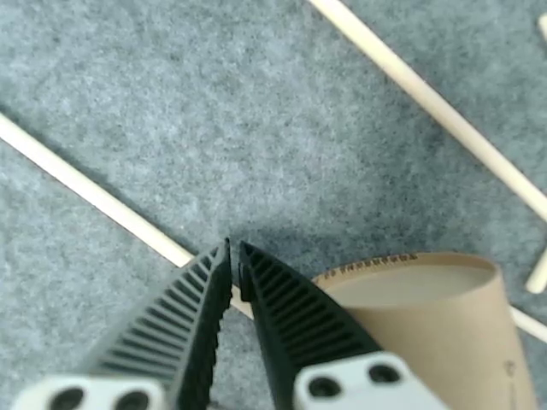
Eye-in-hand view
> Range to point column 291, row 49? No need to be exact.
12 centimetres
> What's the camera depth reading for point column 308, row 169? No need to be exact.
12 centimetres
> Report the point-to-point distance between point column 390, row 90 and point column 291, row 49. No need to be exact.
3 centimetres
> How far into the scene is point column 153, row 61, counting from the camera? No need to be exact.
11 centimetres
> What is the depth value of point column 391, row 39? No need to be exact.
12 centimetres
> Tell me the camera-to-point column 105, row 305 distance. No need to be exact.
13 centimetres
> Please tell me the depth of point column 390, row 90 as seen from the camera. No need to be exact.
12 centimetres
